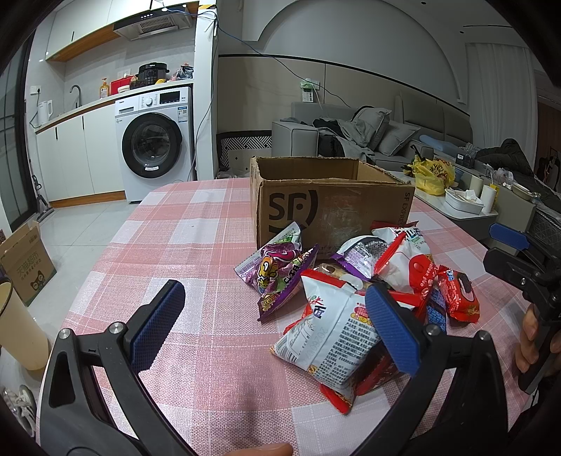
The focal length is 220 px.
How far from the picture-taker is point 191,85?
119.2cm

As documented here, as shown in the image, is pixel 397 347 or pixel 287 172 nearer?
pixel 397 347

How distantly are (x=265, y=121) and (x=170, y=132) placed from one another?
92.6cm

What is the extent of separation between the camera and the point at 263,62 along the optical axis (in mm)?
1534

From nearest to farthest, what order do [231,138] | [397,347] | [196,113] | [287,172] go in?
[397,347] < [287,172] < [196,113] < [231,138]

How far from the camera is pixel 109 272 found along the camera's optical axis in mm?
245

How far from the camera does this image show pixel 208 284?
0.253m

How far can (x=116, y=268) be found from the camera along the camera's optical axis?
0.256 m

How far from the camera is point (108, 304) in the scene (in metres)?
0.197

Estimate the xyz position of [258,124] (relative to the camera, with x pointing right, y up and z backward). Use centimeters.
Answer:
(-19.2, 104.2, -184.6)

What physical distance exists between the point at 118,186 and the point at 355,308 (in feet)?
7.454

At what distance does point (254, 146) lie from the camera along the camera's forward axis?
6.310 ft

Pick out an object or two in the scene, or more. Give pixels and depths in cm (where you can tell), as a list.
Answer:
- pink checked tablecloth [182, 246]: 32.0 cm
- white noodle packet [329, 333]: 13.5 cm
- cream bin [17, 326]
- open brown SF cardboard box [329, 207]: 25.7 cm

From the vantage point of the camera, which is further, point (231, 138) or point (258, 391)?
point (231, 138)

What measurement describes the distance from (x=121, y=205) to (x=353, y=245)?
207.0 centimetres

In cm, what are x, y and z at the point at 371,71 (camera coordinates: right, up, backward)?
(101.5, 179.1, -168.4)

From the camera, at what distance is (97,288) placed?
0.703 feet

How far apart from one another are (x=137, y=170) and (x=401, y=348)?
180.9cm
